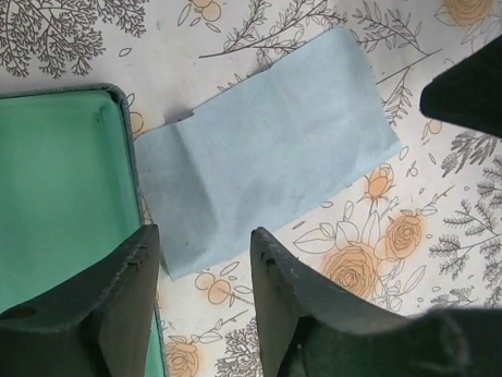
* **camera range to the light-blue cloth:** 20 centimeters
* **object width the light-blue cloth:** 7 centimeters
